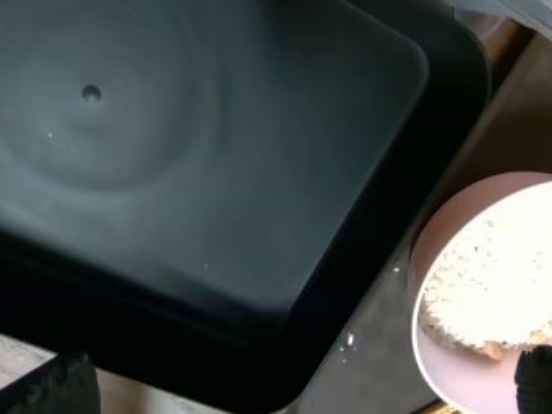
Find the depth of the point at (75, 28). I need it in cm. Around 21.3 centimeters.
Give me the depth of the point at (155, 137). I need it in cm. Around 23.0 centimeters.
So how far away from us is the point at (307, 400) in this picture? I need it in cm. Around 28.7 centimeters.
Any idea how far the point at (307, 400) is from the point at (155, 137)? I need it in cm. Approximately 16.1 centimeters.
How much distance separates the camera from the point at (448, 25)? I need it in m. The camera is 0.193 meters from the point at (448, 25).
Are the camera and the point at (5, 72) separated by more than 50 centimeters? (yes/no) no
